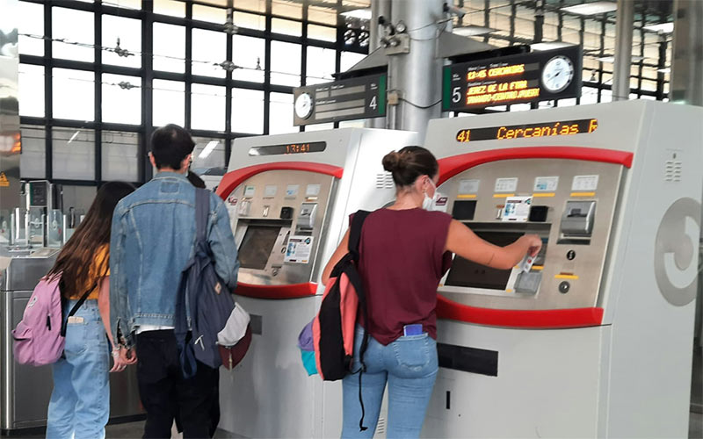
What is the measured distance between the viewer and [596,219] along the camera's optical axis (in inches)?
104

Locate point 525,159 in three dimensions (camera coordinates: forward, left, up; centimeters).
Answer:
(294, -66, 23)

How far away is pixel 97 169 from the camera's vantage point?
13.7 meters

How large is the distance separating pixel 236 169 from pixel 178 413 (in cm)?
161

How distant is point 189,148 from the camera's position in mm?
2930

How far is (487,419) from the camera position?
2883mm

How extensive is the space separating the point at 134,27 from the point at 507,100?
1135cm

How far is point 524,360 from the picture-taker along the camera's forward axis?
275 cm

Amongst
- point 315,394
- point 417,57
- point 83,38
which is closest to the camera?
point 315,394

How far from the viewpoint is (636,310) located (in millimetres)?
2641

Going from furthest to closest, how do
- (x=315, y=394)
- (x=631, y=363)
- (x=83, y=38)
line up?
(x=83, y=38) → (x=315, y=394) → (x=631, y=363)

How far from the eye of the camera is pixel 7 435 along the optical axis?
4383mm

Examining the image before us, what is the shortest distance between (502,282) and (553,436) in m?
0.57

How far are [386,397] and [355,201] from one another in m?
0.92

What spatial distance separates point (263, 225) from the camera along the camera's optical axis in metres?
4.06

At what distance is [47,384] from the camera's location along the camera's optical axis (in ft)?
14.5

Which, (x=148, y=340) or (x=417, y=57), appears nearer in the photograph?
(x=148, y=340)

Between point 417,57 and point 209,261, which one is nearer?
point 209,261

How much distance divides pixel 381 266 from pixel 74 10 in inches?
482

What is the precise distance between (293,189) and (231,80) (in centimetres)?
1106

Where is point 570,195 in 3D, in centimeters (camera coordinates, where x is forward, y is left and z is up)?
(275, -78, 9)

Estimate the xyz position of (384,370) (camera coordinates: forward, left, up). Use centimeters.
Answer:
(262, -11, -51)

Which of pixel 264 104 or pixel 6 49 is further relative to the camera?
pixel 264 104
